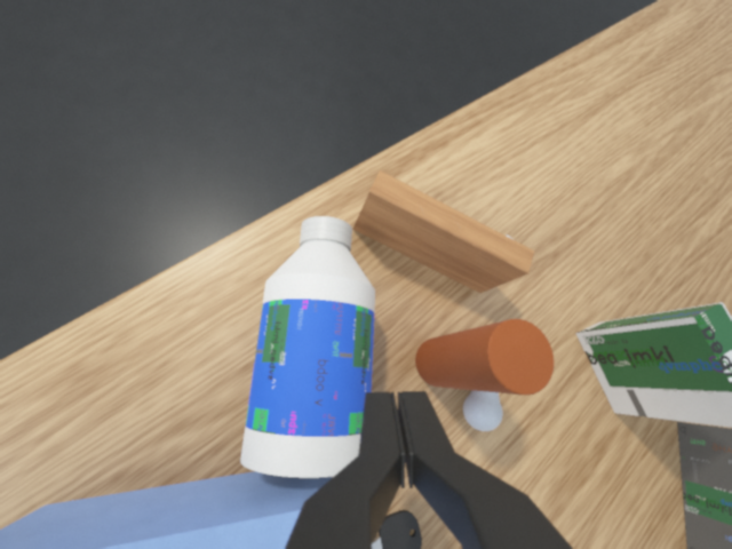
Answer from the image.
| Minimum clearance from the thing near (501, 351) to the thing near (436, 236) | 0.043m |
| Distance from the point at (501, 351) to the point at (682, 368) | 0.135m |
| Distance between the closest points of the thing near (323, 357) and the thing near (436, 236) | 0.016m |
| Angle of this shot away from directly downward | 20 degrees |
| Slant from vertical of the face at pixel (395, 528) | 90 degrees |
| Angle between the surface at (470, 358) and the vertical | 0 degrees |
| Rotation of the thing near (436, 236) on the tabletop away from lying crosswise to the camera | 24 degrees |
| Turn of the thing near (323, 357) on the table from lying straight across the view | 87 degrees |
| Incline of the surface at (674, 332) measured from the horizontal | 90 degrees |
